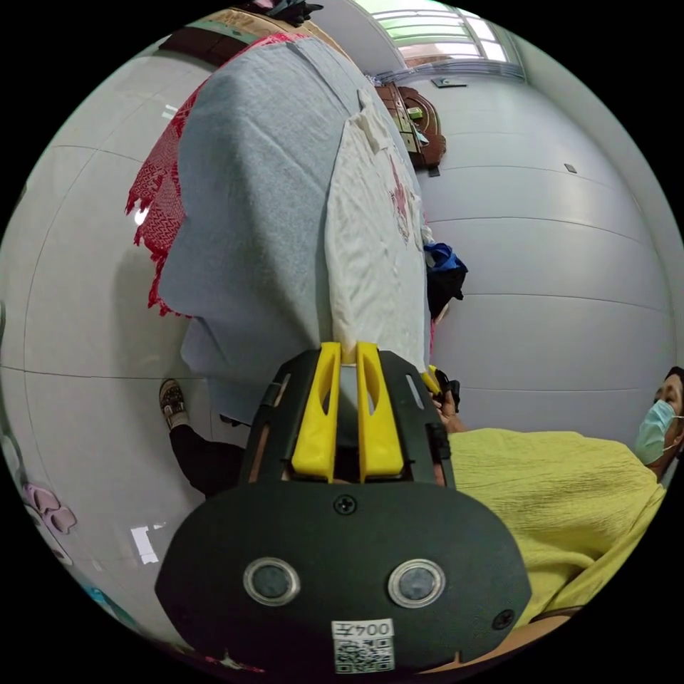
> Is the spot at (167,360) farther from the camera than the spot at (456,234), or is it the other way around?
spot at (456,234)
> depth of the spot at (335,190)
Give it in inches. Just the number.
7.0
> Distance of the spot at (441,178) from the lens in inches? Just the number.
43.8
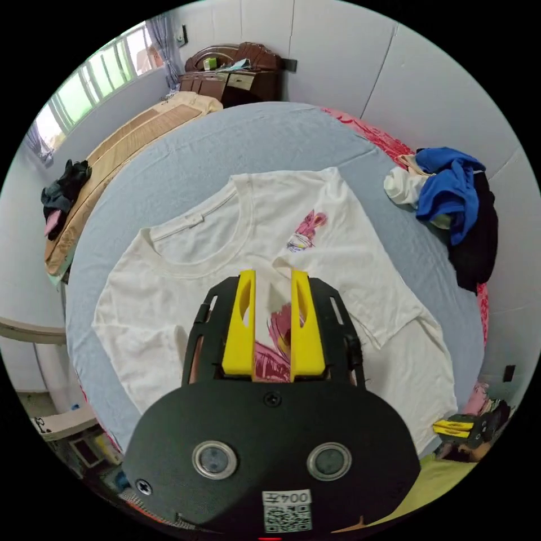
> Is the spot at (363,170) farther from the camera than the spot at (182,318), or is it the other way around?
spot at (363,170)
> depth of the spot at (202,289)
Give it in inches. Just the number.
8.0
> Distance of the spot at (385,194) from the lens in inches? Just the number.
10.3
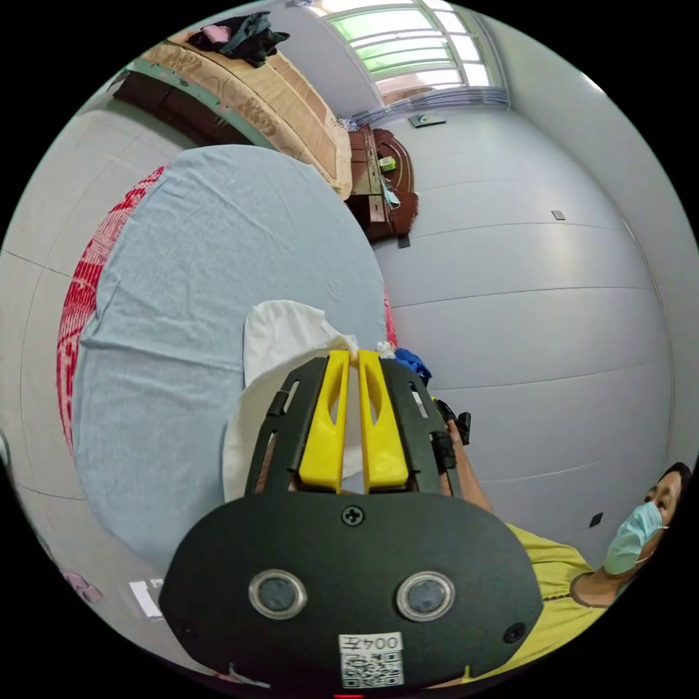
> Is the spot at (454,366) farther from the camera than the spot at (267,289), or is it the other way around?
spot at (454,366)
> depth of the spot at (205,378)
Give it in inches. Just the number.
8.8
> Distance of the spot at (264,360) from the lens in inches? Just the number.
12.4
